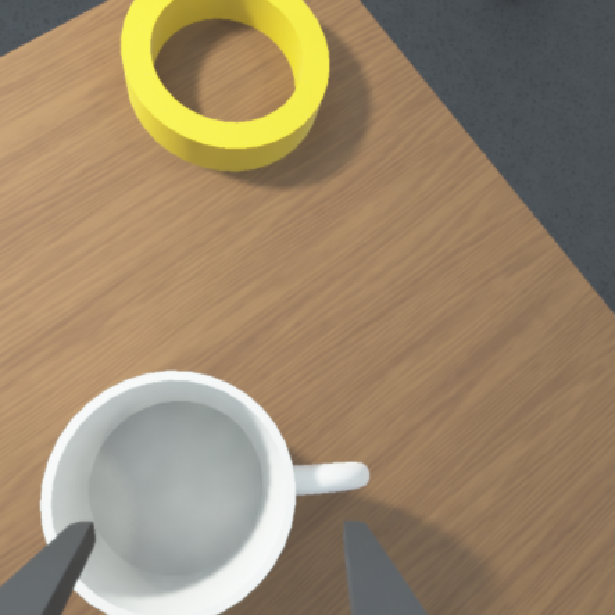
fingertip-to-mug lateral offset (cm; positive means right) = -4.1
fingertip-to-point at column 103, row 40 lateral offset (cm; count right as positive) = -8.7
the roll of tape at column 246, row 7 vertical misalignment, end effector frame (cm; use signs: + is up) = +13.0
